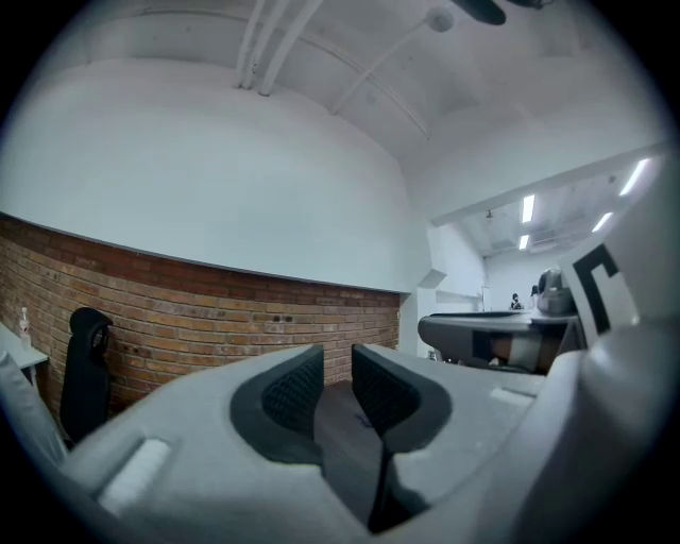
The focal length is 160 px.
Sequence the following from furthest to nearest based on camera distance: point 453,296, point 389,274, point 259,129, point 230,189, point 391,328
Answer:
1. point 453,296
2. point 391,328
3. point 389,274
4. point 259,129
5. point 230,189

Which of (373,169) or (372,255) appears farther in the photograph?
(373,169)

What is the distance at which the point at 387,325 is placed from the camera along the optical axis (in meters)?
1.36

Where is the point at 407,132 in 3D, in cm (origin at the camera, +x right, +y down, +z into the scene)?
(76.1, -152.9, 139.5)

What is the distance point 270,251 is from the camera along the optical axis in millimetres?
755

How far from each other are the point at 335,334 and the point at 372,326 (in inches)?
14.37

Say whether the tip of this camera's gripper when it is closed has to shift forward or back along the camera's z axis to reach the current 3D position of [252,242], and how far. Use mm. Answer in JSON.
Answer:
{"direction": "forward", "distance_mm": 597}

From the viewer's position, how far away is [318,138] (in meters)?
1.05

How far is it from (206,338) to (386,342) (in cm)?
132.1

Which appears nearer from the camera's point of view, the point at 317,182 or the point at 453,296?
the point at 317,182

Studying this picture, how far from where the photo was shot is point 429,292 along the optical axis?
1521mm

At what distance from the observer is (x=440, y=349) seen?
0.12m

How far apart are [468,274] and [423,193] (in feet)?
8.20

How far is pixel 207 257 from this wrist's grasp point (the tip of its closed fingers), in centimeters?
75.5

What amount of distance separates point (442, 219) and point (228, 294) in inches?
73.36

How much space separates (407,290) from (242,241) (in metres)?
1.33

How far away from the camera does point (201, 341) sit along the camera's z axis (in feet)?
1.98

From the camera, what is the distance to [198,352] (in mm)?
581

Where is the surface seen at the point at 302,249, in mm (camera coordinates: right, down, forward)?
(-203, -107, 859)

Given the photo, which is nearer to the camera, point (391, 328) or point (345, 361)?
point (345, 361)

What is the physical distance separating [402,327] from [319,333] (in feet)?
2.88

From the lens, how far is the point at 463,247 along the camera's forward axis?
3.03m

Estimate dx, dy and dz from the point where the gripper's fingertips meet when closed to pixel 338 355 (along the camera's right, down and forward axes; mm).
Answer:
(-15, 552, 927)

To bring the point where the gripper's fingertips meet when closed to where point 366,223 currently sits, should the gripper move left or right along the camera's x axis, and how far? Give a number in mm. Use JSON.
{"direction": "right", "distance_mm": 196}

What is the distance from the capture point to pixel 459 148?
118.0 cm

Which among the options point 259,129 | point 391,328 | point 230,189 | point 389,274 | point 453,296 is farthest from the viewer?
point 453,296

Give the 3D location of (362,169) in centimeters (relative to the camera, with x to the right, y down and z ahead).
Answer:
(21.0, -89.1, 129.8)
